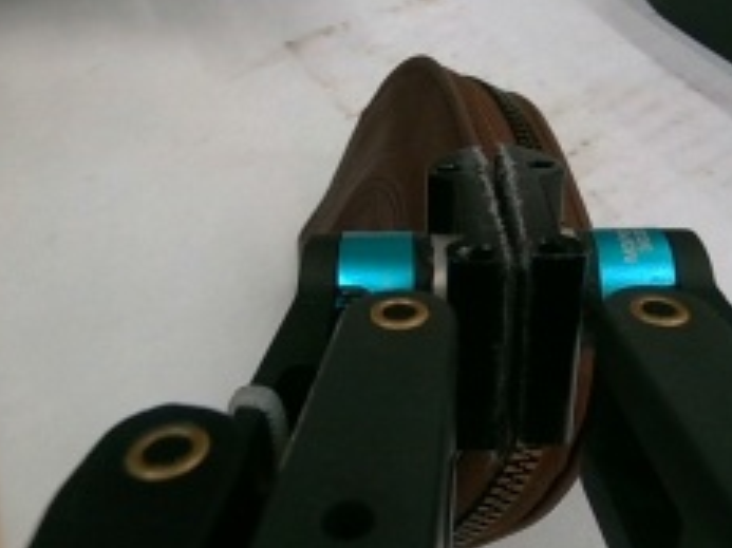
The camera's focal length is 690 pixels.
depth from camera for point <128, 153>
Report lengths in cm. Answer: About 26.9 cm
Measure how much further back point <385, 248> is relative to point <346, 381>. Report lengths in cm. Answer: About 2.6 cm
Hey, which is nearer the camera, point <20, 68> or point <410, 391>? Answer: Point <410, 391>
